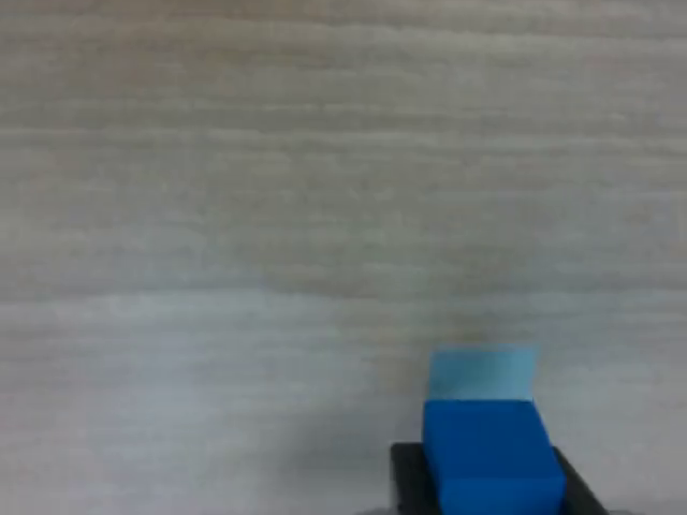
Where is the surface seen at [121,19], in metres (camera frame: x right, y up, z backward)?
(-0.041, 0.045, -0.124)

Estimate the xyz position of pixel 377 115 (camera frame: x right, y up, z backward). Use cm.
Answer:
(0.7, 3.0, -13.6)

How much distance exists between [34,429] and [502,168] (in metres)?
0.131

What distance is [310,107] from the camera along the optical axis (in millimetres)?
134

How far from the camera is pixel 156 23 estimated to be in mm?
124

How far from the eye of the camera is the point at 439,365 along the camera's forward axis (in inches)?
6.63

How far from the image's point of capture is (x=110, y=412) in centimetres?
16.7

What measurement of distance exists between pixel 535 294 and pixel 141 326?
95 mm

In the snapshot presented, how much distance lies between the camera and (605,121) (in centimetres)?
14.1

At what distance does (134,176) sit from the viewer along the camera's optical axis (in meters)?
0.138

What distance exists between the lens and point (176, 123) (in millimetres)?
134

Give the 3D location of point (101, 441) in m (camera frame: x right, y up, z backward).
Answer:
(-0.062, -0.047, -0.171)

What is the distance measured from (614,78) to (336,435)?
0.110 metres

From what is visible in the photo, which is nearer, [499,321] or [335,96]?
[335,96]

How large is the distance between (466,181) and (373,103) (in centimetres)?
2.8

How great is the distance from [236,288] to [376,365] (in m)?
0.041

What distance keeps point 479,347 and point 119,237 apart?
9.1 centimetres

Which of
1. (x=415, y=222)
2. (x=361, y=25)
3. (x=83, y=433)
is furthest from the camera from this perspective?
(x=83, y=433)

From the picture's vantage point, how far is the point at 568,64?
0.134m

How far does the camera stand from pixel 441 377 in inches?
6.70

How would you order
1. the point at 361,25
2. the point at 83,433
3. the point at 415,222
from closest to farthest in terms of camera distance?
the point at 361,25 < the point at 415,222 < the point at 83,433

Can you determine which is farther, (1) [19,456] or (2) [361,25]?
(1) [19,456]

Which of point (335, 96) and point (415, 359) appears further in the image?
point (415, 359)
